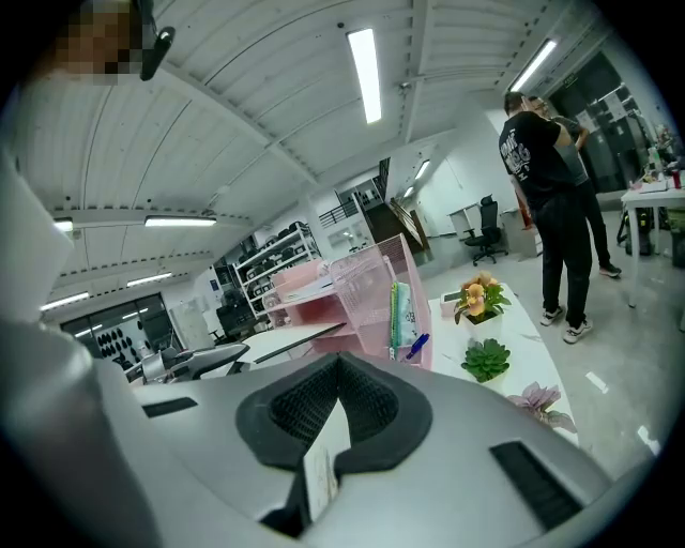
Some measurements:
Identify whichever of the point @ (368, 295) and pixel (265, 271) lies farther from the camera. -> pixel (265, 271)
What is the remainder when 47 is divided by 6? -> The remainder when 47 is divided by 6 is 5.
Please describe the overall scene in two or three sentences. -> The photo shows a bright, white-walled indoor workspace seen through a wide-angle lens, with a grey and black gripper in the foreground. Beyond it is a white surface holding a pink desktop holder and several small plants. Two people stand together on the right, and shelving is visible in the background.
Work out how far pixel (265, 271) is from the point @ (368, 295). (in metres) -> 3.62
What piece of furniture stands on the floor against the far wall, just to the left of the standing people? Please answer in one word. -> Chair
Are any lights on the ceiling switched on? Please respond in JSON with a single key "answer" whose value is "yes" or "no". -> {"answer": "yes"}
